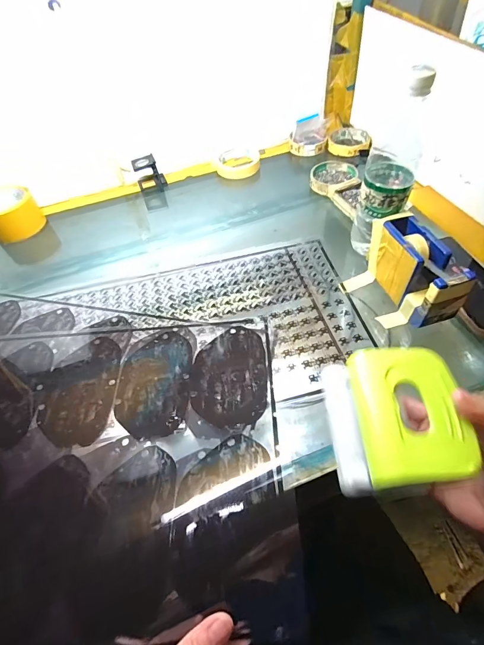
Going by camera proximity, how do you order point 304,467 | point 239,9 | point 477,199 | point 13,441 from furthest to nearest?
point 239,9 > point 477,199 > point 13,441 > point 304,467

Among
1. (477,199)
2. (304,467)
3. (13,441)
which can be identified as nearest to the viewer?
(304,467)

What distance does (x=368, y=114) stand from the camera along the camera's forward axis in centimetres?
71.2

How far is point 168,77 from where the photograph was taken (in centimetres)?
78.9

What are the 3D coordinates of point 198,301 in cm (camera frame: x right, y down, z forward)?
(-6.2, -3.0, 48.5)

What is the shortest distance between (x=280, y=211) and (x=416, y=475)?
0.82m

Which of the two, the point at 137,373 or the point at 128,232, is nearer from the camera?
the point at 137,373

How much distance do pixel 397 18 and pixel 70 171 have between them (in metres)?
0.72

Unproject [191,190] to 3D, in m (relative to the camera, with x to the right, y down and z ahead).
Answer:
(-0.111, -0.294, 0.756)

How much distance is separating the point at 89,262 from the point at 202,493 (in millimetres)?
694

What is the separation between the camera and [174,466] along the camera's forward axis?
32.6cm

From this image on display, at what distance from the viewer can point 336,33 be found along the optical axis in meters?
0.68

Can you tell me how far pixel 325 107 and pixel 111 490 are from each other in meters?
0.84

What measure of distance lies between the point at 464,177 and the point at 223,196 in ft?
1.59

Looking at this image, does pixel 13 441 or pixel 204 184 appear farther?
pixel 204 184

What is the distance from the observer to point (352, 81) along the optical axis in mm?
716

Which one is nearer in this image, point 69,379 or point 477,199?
point 69,379

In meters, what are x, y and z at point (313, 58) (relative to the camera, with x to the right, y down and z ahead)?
(0.152, -0.560, 0.722)

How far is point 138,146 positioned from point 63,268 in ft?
1.16

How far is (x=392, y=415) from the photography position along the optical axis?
0.807ft

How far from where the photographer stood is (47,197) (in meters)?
0.78

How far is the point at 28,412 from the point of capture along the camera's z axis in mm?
401

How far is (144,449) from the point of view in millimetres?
348
